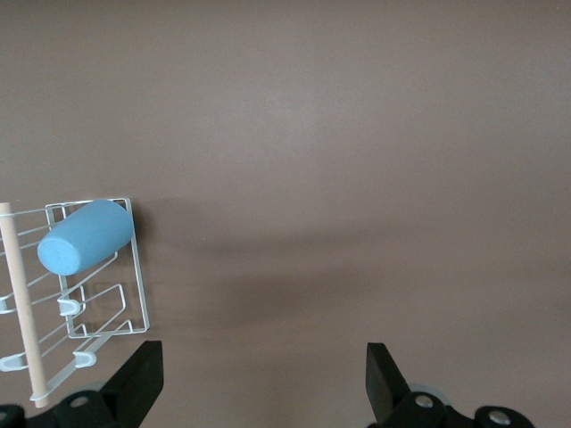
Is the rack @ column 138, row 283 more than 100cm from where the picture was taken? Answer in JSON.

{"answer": false}

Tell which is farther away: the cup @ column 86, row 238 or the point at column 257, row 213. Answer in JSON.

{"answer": "point at column 257, row 213"}

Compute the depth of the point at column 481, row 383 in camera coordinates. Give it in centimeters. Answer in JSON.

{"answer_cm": 60}

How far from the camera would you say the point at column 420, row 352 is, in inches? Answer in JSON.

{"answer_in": 23}

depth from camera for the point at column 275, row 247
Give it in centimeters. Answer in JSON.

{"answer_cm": 56}

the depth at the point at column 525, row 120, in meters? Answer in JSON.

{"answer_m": 0.53}

